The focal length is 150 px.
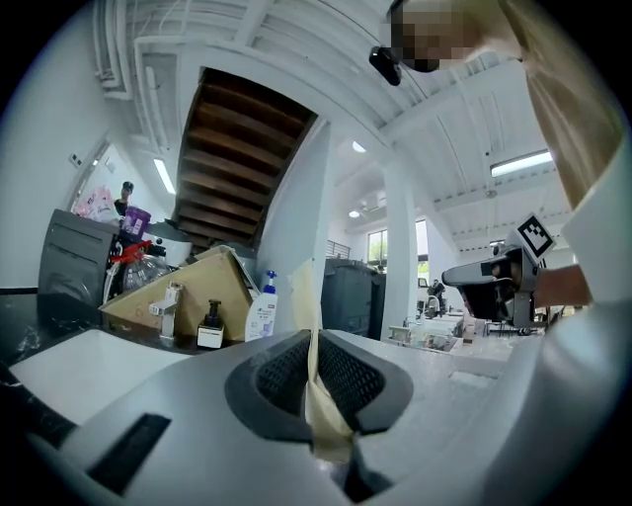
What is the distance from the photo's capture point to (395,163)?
1551 mm

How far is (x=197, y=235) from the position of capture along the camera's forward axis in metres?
2.027

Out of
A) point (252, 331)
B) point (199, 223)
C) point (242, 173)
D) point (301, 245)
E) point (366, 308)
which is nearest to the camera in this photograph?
point (252, 331)

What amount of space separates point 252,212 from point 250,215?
0.185 feet

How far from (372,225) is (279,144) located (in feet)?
14.136

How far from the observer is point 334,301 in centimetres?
109.1

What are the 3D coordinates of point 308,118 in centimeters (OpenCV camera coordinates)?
(-8.6, -151.0, 131.6)

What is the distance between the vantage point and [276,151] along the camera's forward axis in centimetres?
157.9

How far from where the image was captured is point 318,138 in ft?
4.727

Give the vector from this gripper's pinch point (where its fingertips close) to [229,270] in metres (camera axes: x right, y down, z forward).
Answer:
(-0.283, -0.002, 0.323)

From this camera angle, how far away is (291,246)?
128.0 cm

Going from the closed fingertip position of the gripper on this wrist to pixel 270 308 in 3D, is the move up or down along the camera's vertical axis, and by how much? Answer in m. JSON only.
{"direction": "down", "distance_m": 0.111}

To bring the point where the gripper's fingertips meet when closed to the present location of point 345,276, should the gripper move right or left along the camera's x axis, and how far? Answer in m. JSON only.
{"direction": "right", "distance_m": 0.215}

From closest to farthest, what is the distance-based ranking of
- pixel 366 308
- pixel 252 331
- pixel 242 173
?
pixel 252 331, pixel 366 308, pixel 242 173

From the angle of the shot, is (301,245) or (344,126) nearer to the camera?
(301,245)

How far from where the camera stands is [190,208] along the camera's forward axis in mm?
1776

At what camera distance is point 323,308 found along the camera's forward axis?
3.677ft

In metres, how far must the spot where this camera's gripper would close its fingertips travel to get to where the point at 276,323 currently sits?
1.246

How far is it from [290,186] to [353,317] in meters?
1.684

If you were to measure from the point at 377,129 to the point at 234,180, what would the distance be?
1.858 meters

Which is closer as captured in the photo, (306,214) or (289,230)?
(306,214)

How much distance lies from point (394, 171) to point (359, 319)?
1.694 metres

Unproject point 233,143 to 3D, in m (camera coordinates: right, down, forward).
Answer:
(-0.940, -1.253, 1.338)

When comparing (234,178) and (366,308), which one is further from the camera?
(234,178)

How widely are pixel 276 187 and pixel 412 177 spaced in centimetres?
195.3

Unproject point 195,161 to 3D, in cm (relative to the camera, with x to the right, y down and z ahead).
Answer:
(-143.5, -109.5, 130.6)

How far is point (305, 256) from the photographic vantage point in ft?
3.346
